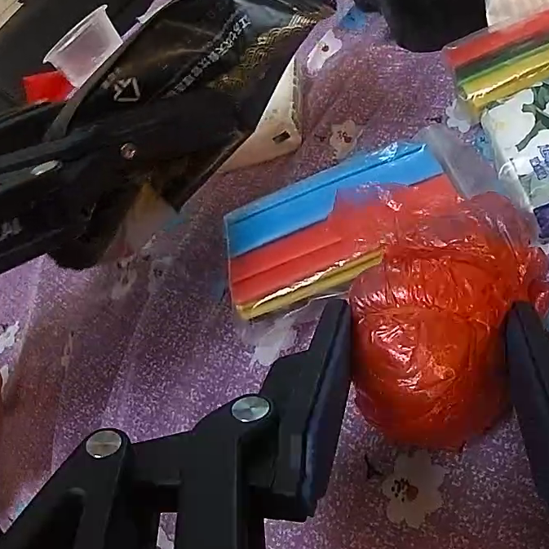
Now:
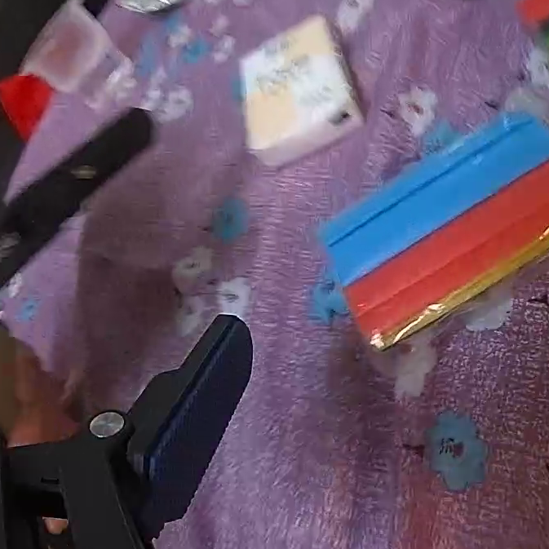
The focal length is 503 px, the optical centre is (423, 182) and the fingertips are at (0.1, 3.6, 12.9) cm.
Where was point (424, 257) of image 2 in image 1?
[294, 245]
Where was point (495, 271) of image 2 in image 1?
[350, 263]
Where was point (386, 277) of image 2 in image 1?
[259, 257]
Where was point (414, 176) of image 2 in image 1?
[312, 182]
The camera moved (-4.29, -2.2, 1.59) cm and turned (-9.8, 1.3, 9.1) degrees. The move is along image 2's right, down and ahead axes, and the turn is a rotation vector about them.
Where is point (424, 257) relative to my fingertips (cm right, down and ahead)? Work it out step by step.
In image 1: (294, 245)
Lens distortion: small
Corrected for the turn = (294, 245) rotated by (9.8, -1.3, -9.1) degrees = (288, 180)
Shift in x = 288 - 424 = -136 px
Pixels from centre = 288 - 423 = -135 px
Depth = (focal length * move right - pixels from centre * move ahead) / shift = (503 * (-4.29) - (-135) * 1.59) / (-136) = (-2157.87 - (-214.65)) / (-136) = -1943.22 / (-136) = 14.3 cm
Right of the camera = (x - centre x) * depth / focal length = (424 - 423) * 14.3 / 503 = 0.0 cm
Down from the camera = (y - centre y) * depth / focal length = (257 - 182) * 14.3 / 503 = 2.1 cm
Offset = (right, down, depth) - fingertips = (0.0, 2.1, 14.3) - (0.1, 3.6, 12.9) = (-0.1, -1.5, 1.4) cm
If I closed now, would that point be between the fingertips? no
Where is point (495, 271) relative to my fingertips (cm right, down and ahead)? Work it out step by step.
In image 1: (350, 263)
Lens distortion: small
Corrected for the turn = (350, 263) rotated by (9.8, -1.3, -9.1) degrees = (346, 188)
Shift in x = 346 - 495 = -149 px
Pixels from centre = 346 - 423 = -77 px
Depth = (focal length * move right - pixels from centre * move ahead) / shift = (503 * (-4.29) - (-77) * 1.59) / (-149) = (-2157.87 - (-122.43)) / (-149) = -2035.44 / (-149) = 13.7 cm
Right of the camera = (x - centre x) * depth / focal length = (495 - 423) * 13.7 / 503 = 2.0 cm
Down from the camera = (y - centre y) * depth / focal length = (271 - 182) * 13.7 / 503 = 2.4 cm
Offset = (right, down, depth) - fingertips = (2.0, 2.4, 13.7) - (0.1, 3.6, 12.9) = (1.9, -1.2, 0.8) cm
If I closed now, would that point be between the fingertips? maybe
